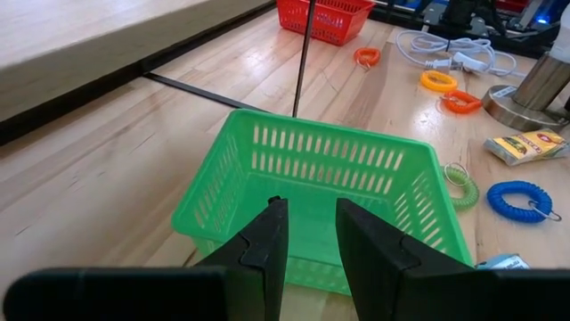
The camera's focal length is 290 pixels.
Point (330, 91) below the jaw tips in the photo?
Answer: Nope.
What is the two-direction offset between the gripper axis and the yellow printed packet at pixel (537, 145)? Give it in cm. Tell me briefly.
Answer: It's 25.4 centimetres right and 3.0 centimetres down.
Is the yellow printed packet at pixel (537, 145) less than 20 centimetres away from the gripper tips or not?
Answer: Nope.
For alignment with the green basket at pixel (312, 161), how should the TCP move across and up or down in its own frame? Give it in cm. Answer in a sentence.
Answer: It's 1.0 centimetres right and 2.4 centimetres down in the gripper's frame.
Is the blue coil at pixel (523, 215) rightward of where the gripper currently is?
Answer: Yep.
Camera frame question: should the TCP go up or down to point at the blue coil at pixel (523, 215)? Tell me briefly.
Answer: The answer is down.
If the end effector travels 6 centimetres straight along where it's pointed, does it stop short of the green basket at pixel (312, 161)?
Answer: Yep.
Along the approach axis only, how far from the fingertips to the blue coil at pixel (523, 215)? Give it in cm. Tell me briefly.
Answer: Around 11.8 centimetres forward.
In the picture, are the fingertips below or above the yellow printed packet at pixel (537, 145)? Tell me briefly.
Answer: In the picture, the fingertips are below the yellow printed packet at pixel (537, 145).
